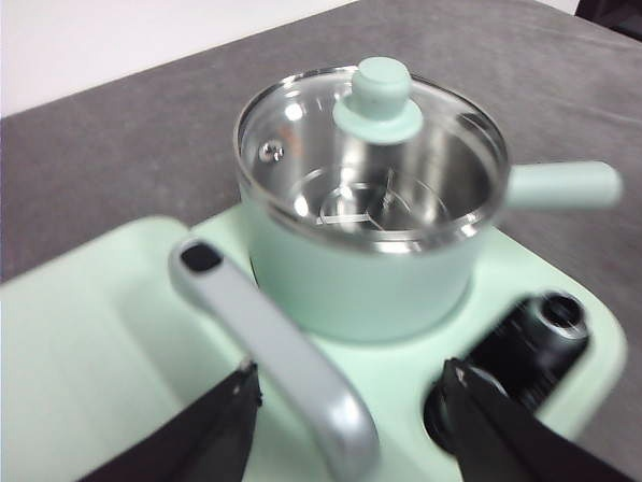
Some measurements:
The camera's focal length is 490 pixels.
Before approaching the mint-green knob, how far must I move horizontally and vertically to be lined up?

right by 0.014 m, then up by 0.053 m

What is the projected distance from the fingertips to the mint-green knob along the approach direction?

around 0.151 m

